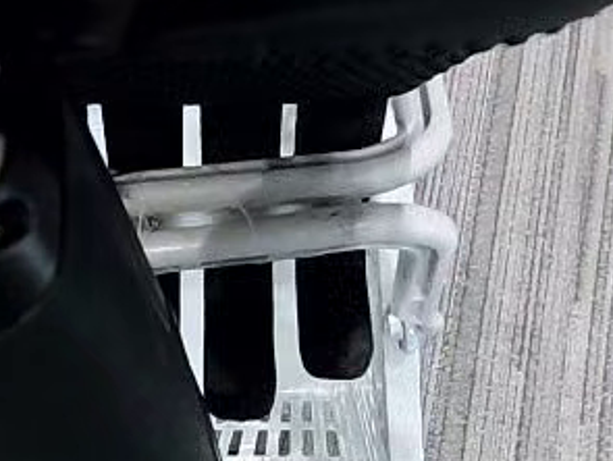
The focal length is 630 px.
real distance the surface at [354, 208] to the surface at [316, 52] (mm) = 47
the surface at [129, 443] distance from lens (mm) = 68
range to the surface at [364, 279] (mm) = 116
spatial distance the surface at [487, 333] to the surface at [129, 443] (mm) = 629
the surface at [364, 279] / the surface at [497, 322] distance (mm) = 581
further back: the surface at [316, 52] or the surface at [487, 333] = surface at [487, 333]
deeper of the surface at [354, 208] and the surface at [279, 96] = surface at [354, 208]
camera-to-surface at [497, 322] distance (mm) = 663
